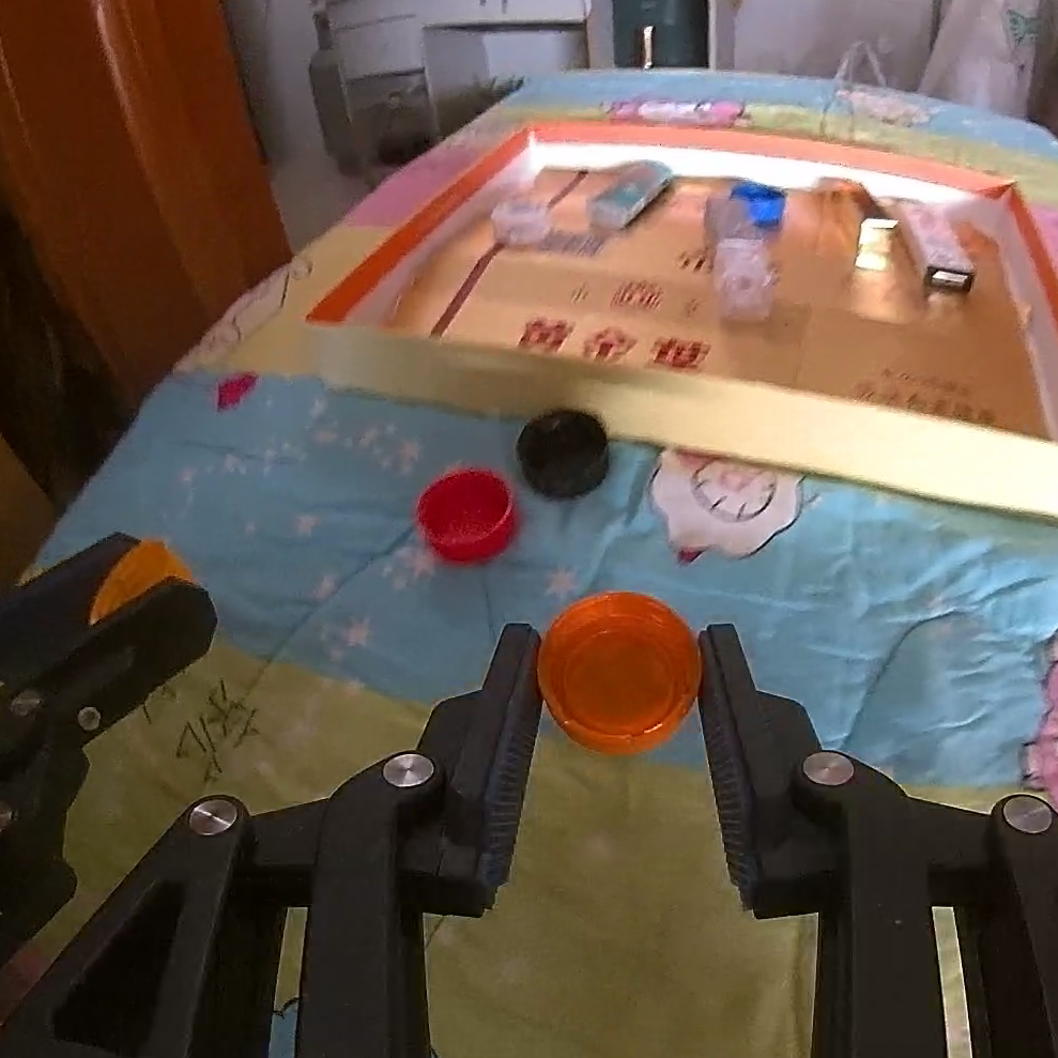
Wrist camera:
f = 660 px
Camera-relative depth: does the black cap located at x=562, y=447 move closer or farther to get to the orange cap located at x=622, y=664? closer
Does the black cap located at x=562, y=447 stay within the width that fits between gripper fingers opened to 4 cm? yes
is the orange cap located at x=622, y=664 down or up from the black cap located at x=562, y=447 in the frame down
